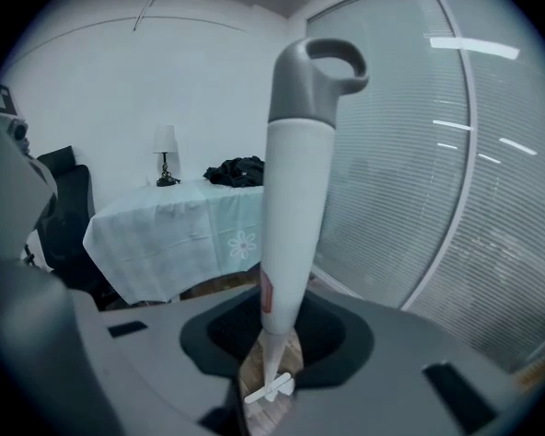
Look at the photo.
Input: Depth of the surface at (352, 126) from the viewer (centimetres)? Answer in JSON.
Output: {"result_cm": 67.2}
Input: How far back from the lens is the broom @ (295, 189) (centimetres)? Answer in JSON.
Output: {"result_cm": 4.9}
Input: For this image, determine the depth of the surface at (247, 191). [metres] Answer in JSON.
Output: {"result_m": 0.647}
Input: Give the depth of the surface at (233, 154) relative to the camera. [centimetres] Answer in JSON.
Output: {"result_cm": 102.3}
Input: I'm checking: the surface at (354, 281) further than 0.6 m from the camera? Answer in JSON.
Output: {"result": true}
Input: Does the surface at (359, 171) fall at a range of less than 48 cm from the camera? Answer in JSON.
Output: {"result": false}
